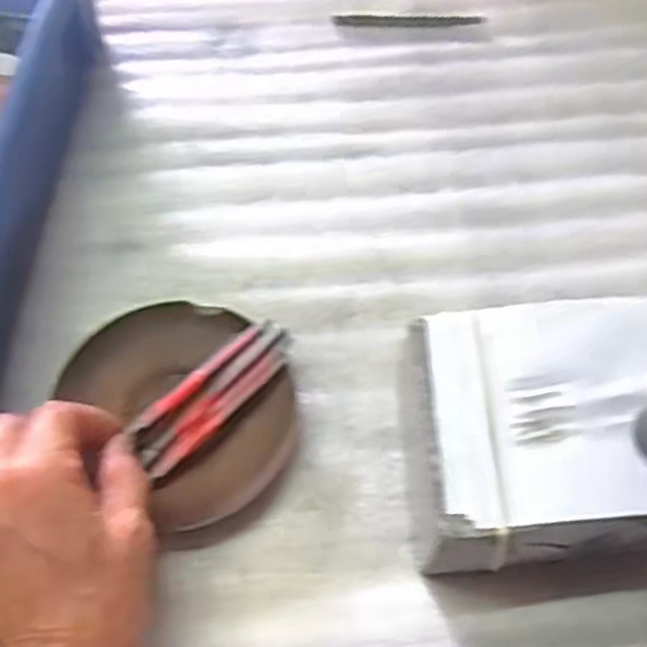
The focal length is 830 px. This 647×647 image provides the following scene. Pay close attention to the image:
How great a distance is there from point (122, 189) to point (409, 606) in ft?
0.914

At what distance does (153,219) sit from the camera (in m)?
0.465

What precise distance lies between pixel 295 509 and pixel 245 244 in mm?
153

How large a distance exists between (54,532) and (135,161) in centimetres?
26.2

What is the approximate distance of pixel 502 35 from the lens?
1.761ft

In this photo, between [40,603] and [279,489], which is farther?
[279,489]

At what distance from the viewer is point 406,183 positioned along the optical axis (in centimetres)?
47.8

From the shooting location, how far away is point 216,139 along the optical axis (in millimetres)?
497

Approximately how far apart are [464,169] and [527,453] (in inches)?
8.20

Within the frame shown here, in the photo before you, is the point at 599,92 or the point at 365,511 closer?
the point at 365,511

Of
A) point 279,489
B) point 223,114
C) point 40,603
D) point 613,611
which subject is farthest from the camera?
point 223,114

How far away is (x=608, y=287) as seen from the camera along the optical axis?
425mm

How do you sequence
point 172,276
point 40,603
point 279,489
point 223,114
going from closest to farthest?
point 40,603 → point 279,489 → point 172,276 → point 223,114

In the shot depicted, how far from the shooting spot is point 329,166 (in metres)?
0.487

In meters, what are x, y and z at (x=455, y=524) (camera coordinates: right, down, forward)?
(0.051, 0.077, 0.316)

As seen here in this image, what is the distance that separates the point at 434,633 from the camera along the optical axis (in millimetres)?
344

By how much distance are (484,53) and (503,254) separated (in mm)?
158

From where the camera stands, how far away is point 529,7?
1.780 ft

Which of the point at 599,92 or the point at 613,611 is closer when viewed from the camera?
the point at 613,611

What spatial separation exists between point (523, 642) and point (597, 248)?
0.688ft

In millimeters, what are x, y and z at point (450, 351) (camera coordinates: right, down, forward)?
(54, 12, 349)

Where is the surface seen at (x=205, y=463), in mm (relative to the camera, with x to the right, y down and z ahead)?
(-55, 65, 384)

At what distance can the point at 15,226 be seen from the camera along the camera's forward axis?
420 millimetres
